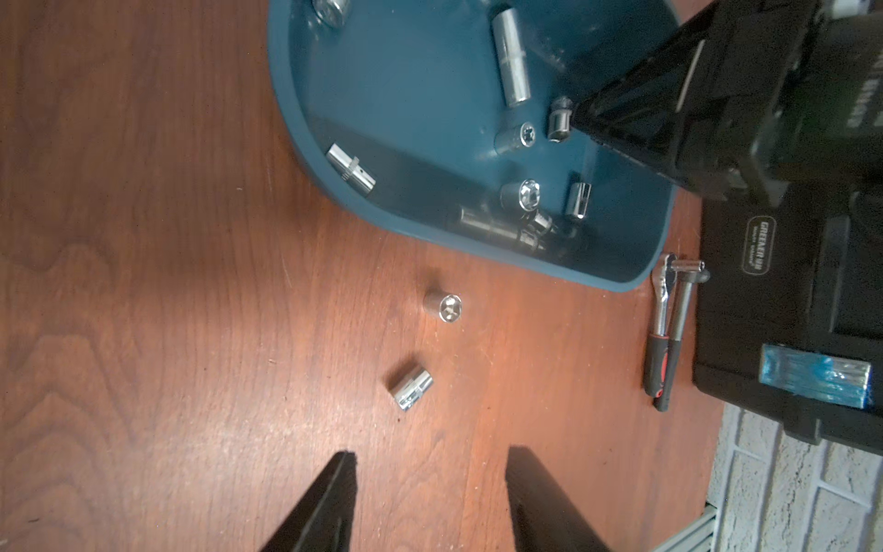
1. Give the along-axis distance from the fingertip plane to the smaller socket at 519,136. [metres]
~0.149 m
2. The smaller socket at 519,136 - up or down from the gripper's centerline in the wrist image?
Up
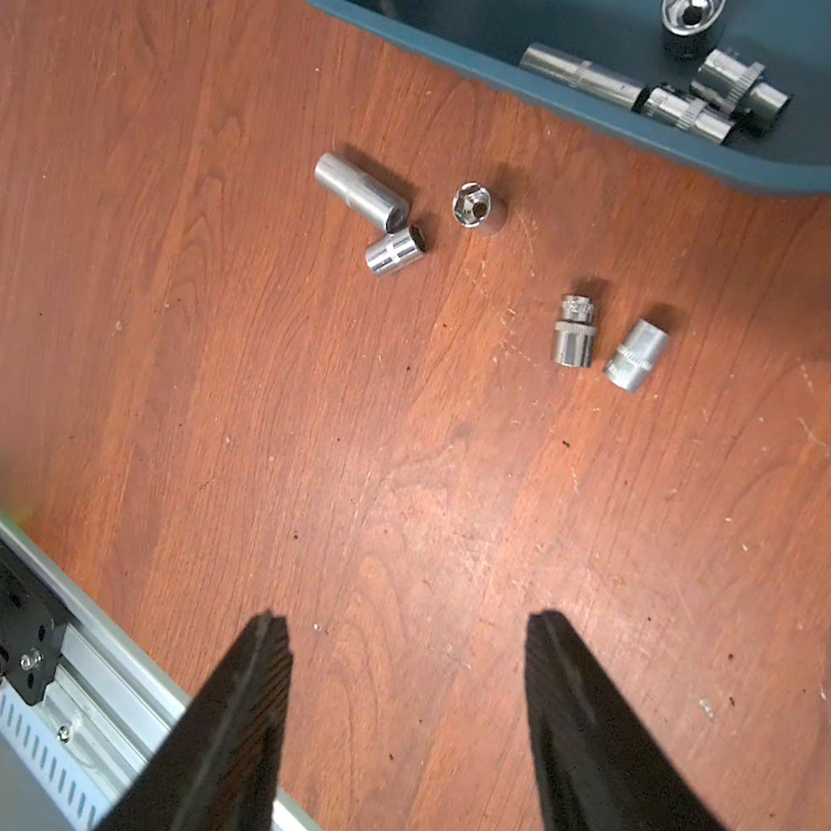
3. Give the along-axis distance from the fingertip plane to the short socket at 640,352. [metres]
~0.113 m
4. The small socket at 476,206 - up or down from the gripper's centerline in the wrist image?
Up
